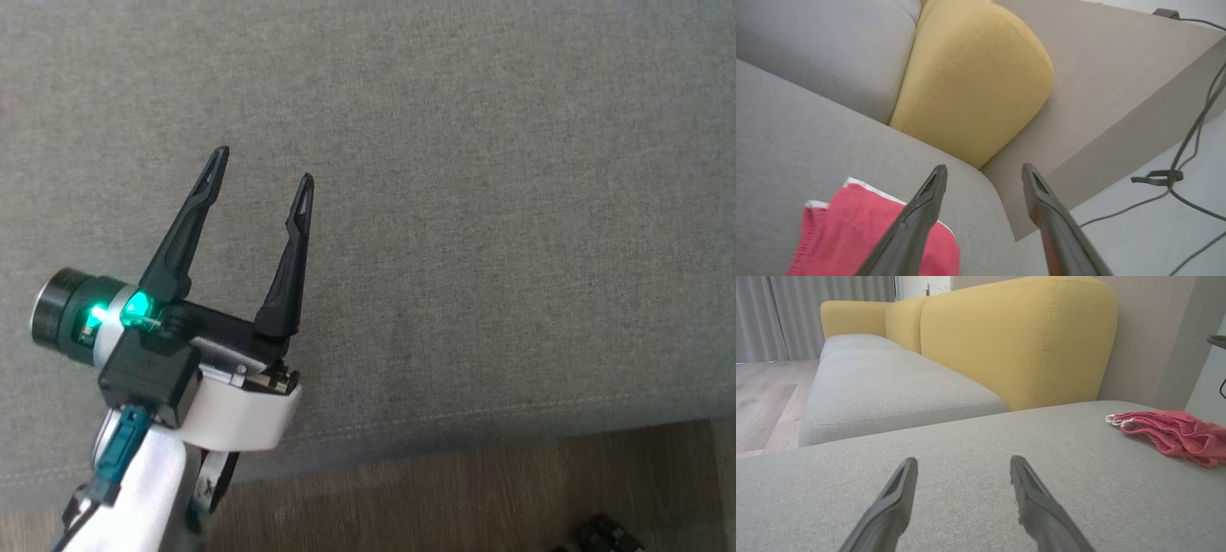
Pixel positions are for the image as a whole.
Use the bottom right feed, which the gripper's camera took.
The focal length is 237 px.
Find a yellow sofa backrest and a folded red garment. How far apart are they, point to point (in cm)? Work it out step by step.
Yellow sofa backrest: at (1015, 336), depth ~ 70.2 cm
Folded red garment: at (1184, 436), depth ~ 31.8 cm
Gap in the image plane ~ 34.4 cm
Depth gap = 70.2 - 31.8 = 38.4 cm
Distance = sqrt(gap in the image plane**2 + depth gap**2) = sqrt(34.4**2 + 38.4**2) = 51.6 cm
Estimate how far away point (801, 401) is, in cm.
163.0
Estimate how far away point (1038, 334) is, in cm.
63.5
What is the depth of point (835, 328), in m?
2.407
